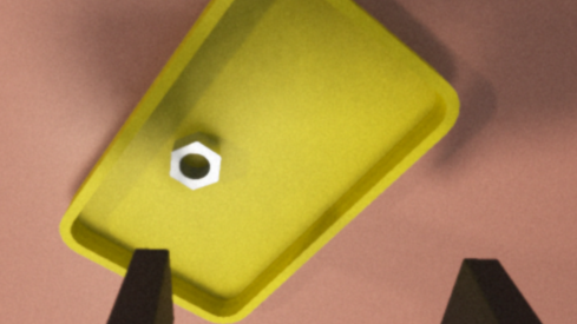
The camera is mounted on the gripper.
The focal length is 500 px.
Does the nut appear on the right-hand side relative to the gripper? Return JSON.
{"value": false}
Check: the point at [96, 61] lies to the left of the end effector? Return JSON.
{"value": true}
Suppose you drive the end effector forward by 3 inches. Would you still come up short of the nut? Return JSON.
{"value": false}
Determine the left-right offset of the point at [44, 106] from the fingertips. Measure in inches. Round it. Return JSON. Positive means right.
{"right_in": -3}
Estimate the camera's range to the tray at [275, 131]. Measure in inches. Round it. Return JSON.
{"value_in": 5}
